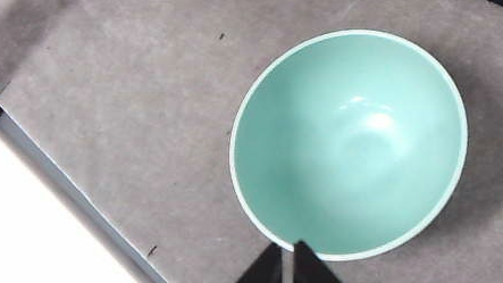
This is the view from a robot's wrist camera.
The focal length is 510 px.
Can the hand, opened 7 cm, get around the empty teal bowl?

No.

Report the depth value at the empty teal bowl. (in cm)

30.3 cm.

